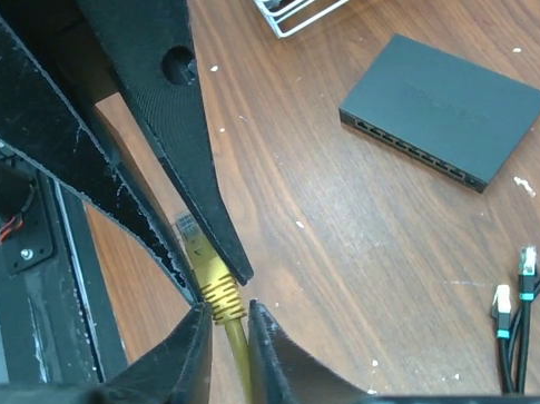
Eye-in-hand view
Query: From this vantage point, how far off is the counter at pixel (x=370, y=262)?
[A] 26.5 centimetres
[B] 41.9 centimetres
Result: [B]
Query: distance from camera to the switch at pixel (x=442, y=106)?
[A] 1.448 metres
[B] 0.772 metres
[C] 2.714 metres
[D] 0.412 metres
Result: [D]
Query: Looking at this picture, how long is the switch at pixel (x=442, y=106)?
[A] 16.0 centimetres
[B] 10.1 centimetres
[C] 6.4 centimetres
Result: [A]
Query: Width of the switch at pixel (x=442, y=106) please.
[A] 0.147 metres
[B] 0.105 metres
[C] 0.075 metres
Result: [B]
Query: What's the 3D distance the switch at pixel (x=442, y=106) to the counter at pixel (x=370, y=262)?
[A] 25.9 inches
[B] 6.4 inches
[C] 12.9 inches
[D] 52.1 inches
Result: [B]
